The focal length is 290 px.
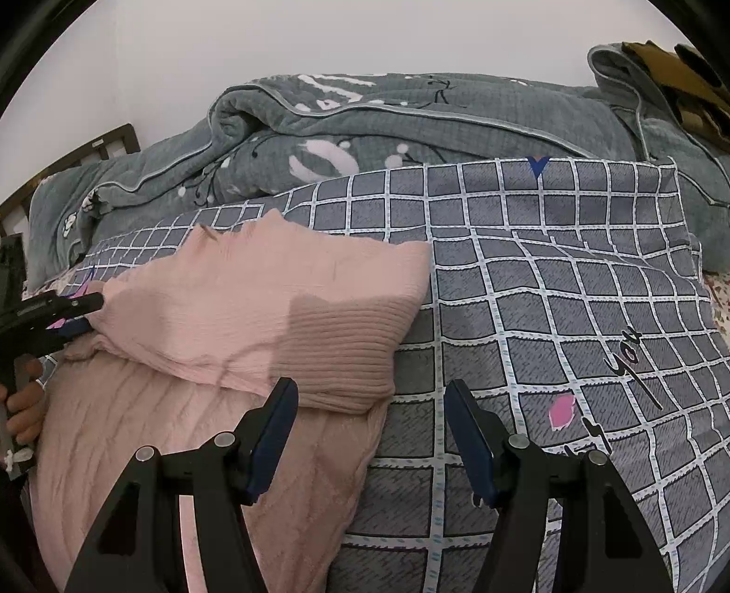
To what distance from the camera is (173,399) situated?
144 millimetres

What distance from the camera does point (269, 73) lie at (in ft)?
1.943

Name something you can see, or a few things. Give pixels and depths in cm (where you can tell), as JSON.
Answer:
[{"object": "pink knit garment", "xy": [252, 328]}, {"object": "brown patterned cloth", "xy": [683, 84]}, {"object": "rumpled grey quilt", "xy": [412, 127], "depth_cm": 30.5}, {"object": "checked bedsheet", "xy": [577, 291], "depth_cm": 18.1}]

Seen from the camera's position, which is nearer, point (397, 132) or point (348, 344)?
point (348, 344)

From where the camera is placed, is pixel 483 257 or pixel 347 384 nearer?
pixel 347 384

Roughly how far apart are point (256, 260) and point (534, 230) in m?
0.276

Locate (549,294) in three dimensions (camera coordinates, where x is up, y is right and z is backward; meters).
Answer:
(0.003, 0.135, -0.182)

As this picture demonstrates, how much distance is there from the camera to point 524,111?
0.869 feet

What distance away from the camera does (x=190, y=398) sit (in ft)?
0.472

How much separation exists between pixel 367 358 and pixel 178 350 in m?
0.130

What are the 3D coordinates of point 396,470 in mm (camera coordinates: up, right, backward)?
(-75, 14, -109)

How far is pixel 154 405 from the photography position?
139 millimetres

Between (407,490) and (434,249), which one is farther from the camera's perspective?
(434,249)

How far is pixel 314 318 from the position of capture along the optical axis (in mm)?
146

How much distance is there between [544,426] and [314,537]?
116 millimetres

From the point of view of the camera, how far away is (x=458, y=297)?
0.196m

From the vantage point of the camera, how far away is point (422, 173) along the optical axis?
0.293m

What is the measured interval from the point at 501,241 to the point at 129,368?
1.097 feet
